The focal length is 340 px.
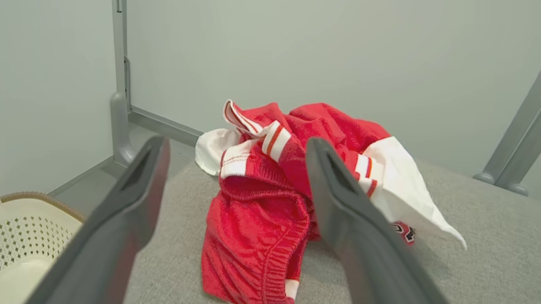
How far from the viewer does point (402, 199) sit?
0.820ft

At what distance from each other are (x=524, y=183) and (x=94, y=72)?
0.91 meters

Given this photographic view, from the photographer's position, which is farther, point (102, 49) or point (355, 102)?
point (355, 102)

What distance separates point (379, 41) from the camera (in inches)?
28.00

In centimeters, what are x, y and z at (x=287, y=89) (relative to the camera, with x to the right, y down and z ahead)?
(4.1, -15.4, 83.2)

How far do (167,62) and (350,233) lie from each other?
94.0 cm

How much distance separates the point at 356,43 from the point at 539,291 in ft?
1.78

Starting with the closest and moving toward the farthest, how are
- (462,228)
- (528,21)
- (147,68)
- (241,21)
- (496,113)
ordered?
(462,228) → (528,21) → (496,113) → (241,21) → (147,68)

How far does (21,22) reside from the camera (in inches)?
18.45

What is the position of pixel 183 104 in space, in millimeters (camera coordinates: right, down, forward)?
(-256, -140, 969)

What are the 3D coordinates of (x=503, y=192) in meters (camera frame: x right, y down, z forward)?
(0.276, 0.048, 0.438)

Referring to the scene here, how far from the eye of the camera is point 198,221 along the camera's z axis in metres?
0.31

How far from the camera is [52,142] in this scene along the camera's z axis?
2.026ft

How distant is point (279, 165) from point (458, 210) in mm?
238

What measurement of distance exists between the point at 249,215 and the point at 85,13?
0.53 metres

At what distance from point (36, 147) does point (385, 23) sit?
72.3cm

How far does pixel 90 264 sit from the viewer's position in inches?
2.46

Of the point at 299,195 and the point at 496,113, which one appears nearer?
the point at 299,195

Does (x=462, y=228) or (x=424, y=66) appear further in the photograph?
(x=424, y=66)

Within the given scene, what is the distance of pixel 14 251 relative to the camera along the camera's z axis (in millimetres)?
604

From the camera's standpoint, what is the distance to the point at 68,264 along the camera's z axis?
0.06 m

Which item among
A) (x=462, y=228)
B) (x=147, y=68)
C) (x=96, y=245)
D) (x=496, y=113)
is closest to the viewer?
(x=96, y=245)

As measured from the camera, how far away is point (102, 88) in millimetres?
678
